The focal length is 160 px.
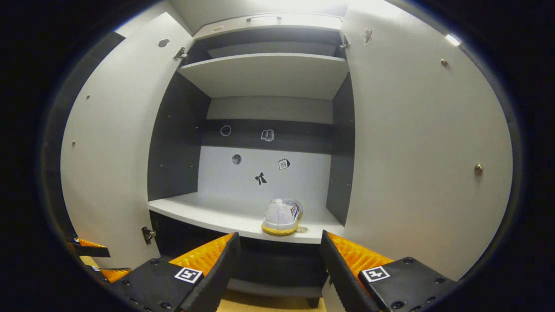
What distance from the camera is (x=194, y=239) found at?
0.439 m

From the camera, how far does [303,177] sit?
0.529 m

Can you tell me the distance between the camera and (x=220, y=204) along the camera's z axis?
0.428 meters

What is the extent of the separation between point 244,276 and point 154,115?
20.49 inches

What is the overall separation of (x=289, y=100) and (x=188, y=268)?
59.7 centimetres

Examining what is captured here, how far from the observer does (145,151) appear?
28.7 cm

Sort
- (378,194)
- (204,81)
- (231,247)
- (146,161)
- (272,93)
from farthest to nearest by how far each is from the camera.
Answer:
(272,93), (204,81), (146,161), (378,194), (231,247)

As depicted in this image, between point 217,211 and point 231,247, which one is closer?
point 231,247

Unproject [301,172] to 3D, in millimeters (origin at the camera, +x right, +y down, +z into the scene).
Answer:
(81, 64, 531)

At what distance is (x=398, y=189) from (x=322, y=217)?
281 mm

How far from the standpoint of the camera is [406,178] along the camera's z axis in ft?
0.419

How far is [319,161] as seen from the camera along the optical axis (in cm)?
53.1

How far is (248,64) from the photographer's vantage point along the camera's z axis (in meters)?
0.362

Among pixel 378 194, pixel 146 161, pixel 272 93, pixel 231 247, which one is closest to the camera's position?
pixel 231 247

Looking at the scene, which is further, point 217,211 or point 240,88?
point 240,88

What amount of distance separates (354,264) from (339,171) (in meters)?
0.352

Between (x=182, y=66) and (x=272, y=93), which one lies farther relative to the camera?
(x=272, y=93)

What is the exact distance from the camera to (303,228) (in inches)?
11.49

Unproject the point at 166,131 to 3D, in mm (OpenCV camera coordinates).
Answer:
(-310, -85, 364)

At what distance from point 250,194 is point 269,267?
28.9 cm

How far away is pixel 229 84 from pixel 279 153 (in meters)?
0.327

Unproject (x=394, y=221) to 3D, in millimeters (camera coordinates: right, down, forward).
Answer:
(133, 81, 129)

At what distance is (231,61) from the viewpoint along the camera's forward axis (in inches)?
13.50
